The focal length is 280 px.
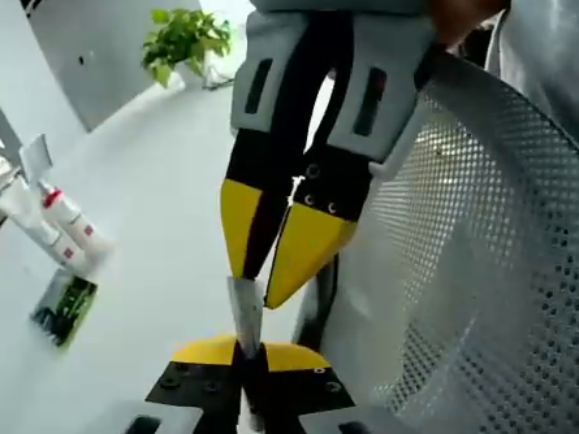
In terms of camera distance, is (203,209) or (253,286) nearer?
(253,286)

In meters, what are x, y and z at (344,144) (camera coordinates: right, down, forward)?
(0.019, -0.024, 0.089)

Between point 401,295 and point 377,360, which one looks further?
point 401,295

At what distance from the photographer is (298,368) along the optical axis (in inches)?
3.28

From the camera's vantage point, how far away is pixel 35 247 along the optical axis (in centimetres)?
44.2

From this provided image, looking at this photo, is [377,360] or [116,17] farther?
[116,17]

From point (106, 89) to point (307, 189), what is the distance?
3520 mm

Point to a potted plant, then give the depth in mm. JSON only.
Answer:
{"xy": [185, 42], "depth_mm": 813}

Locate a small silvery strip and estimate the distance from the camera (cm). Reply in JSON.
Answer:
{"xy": [245, 311], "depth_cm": 10.1}

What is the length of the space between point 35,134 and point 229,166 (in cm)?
296.5

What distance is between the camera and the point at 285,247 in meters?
0.100

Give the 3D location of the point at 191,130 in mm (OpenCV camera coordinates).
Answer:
(-237, -216, 630)

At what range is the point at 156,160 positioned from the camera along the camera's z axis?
0.555m

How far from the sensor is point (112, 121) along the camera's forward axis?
1040 mm

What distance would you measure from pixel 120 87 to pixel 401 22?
3.371m

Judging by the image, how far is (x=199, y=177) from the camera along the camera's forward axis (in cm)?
45.5

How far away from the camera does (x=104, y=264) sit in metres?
0.349

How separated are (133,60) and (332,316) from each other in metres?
3.102

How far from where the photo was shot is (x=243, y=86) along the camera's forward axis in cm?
10.7
